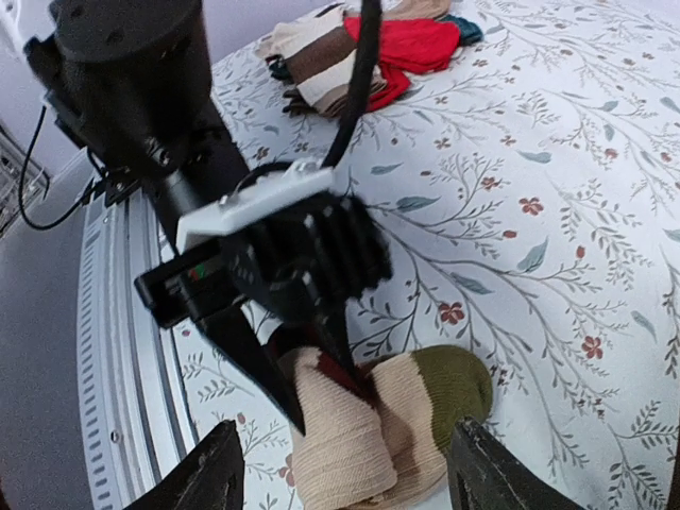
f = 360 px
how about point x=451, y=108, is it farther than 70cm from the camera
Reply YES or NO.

NO

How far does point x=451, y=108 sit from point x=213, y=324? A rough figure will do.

27cm

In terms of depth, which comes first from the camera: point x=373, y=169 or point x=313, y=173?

point x=313, y=173

